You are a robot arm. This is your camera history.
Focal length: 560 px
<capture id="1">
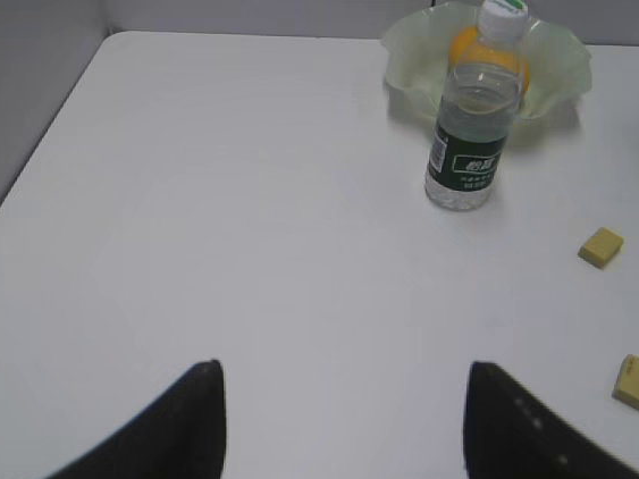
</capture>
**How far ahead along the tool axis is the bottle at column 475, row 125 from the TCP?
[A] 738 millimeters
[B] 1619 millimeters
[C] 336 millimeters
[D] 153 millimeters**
[C] 336 millimeters

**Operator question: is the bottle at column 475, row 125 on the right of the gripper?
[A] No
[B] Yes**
[B] Yes

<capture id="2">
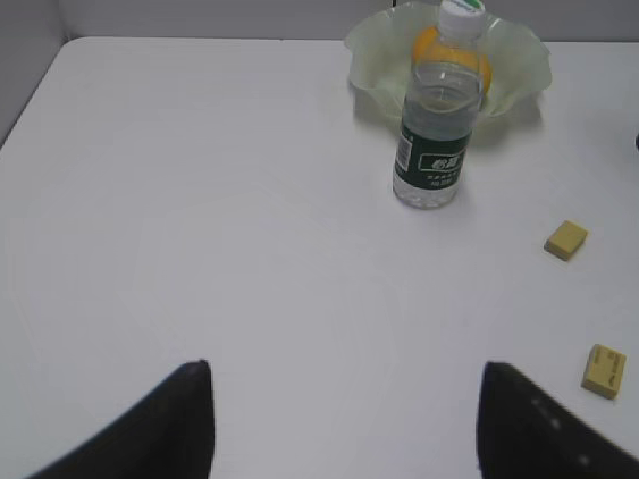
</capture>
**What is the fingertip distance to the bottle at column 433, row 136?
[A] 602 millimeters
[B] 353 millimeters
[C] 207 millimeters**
[B] 353 millimeters

